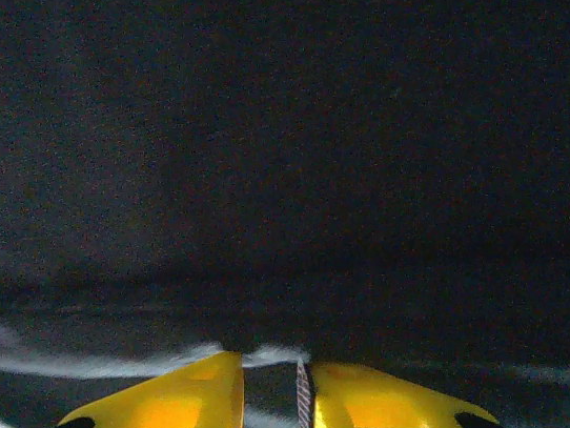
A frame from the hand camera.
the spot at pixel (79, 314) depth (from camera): 11.6 centimetres
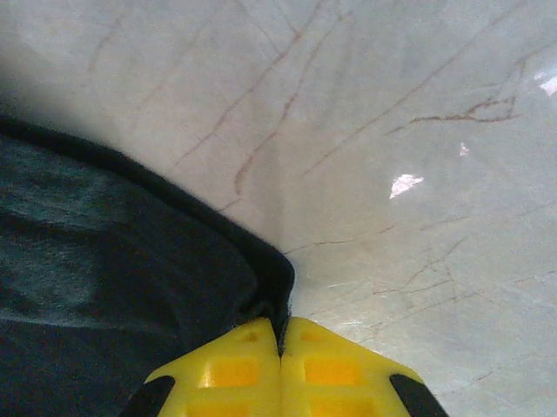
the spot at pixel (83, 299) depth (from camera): 10.7 centimetres
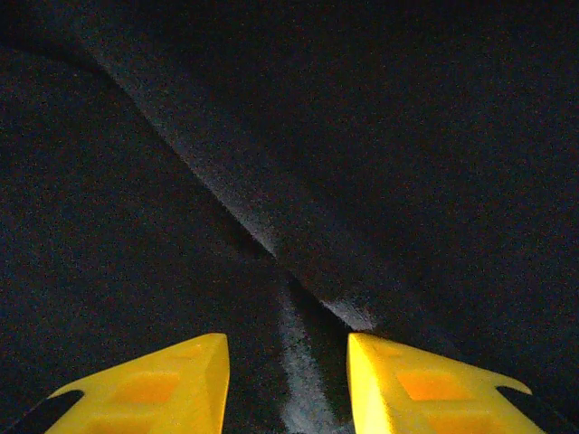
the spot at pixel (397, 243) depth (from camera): 9.5 centimetres
